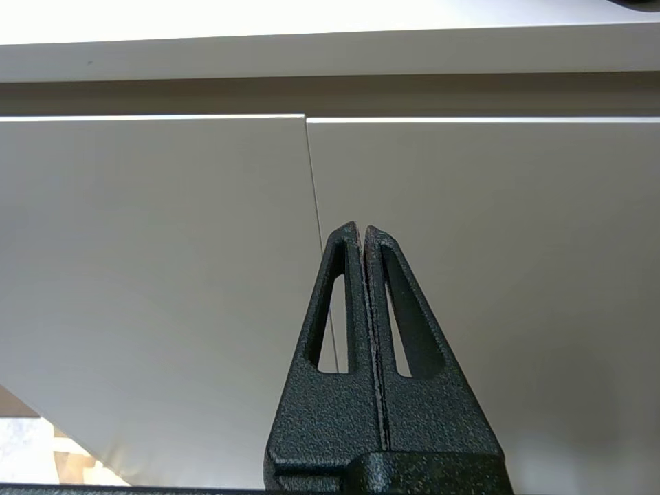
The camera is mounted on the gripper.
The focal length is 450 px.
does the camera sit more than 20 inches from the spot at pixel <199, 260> No
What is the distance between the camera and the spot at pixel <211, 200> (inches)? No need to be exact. 13 inches
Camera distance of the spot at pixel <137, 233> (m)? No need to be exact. 0.36 metres
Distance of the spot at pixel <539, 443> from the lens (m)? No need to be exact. 0.55 metres
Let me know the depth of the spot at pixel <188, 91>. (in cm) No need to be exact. 27 centimetres
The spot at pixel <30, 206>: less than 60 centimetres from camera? Yes
